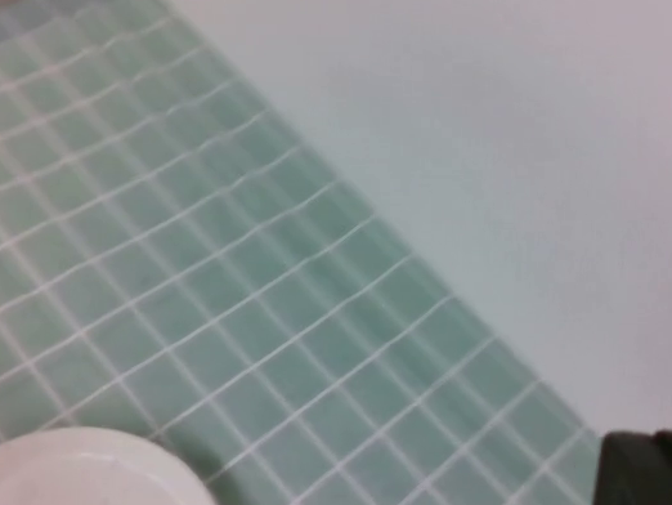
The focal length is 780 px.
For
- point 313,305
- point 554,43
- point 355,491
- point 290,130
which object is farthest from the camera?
point 290,130

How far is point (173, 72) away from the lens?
708mm

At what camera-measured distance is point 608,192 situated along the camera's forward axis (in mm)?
459

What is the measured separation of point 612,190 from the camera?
455 millimetres

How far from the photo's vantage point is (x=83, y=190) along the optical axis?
62.3 cm

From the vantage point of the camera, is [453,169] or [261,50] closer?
[453,169]

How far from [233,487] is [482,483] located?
173 millimetres

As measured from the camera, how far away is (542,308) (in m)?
0.556

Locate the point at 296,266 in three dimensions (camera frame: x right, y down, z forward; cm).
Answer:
(-3.1, 1.1, 61.3)

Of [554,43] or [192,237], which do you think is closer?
[554,43]

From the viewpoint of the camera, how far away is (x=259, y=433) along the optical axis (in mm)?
532

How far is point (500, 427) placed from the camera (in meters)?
0.569

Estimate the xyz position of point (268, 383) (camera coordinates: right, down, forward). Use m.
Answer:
(-0.048, 0.094, 0.554)

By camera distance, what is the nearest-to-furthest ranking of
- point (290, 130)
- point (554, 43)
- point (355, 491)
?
point (554, 43) → point (355, 491) → point (290, 130)

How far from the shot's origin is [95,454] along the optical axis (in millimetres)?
499

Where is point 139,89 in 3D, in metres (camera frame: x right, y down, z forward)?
(-0.173, -0.143, 0.691)

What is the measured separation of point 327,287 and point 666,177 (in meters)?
0.268

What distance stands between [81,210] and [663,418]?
450 mm

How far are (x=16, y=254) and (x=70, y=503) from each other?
0.647 ft

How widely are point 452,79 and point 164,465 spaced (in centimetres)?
31.3

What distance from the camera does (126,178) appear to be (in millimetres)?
635

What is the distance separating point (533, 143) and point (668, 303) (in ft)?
0.412
